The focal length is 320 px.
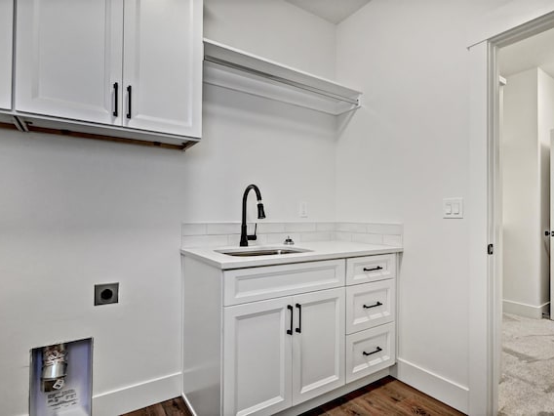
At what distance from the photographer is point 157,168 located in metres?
1.92

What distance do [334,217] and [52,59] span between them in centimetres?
204

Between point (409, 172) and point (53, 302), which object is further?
point (409, 172)

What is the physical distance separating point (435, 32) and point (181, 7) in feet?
4.96

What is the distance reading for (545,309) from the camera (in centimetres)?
341

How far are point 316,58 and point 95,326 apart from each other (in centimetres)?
242

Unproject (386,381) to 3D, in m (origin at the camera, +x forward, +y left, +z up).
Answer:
(2.10, -0.72, -1.14)

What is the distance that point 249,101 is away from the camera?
2249 mm

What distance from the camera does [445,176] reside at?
1907 millimetres

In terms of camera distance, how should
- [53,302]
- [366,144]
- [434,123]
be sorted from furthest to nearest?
[366,144] > [434,123] > [53,302]

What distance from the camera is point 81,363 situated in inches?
67.9

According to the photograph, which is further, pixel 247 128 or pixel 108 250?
pixel 247 128

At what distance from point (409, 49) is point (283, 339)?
1995mm

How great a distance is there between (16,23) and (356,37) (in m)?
2.16

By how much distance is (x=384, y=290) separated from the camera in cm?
207

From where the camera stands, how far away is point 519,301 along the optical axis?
11.3ft

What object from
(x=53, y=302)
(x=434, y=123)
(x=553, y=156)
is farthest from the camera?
(x=553, y=156)

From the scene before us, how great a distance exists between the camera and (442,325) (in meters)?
1.90

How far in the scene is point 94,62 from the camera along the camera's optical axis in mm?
1445

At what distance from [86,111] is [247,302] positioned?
1.10m

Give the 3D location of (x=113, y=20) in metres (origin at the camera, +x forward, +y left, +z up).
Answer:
(1.48, 0.74, 0.85)

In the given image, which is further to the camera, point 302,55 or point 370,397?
point 302,55

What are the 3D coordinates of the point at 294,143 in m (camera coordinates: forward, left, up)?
(2.47, -0.13, 0.50)
